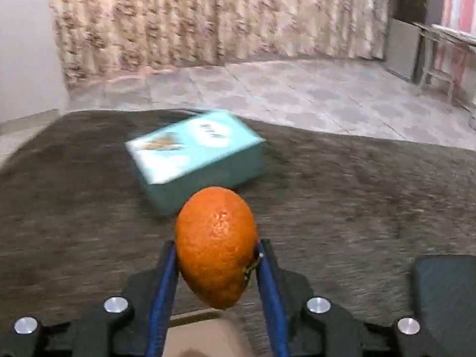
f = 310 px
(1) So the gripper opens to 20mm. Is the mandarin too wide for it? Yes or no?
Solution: yes
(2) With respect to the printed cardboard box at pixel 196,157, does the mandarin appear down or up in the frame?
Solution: down
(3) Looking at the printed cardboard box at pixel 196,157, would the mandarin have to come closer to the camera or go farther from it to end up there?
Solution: farther
